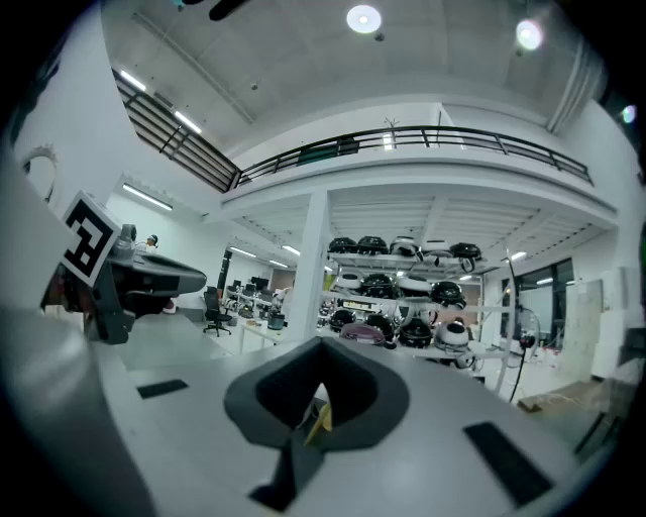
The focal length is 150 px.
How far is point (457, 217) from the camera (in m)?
2.038
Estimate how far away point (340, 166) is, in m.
1.671
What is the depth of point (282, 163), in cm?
263.9
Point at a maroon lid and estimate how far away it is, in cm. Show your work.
Location: (355, 331)
Endpoints: (342, 328), (384, 337)
Size in the image = √((384 − 342)² + (337 − 328)²) = 43 px
True size ≈ 24.8 cm
Distance from the camera = focal length × true size ÷ size in the image = 150 × 24.8 ÷ 43 = 86.5 cm
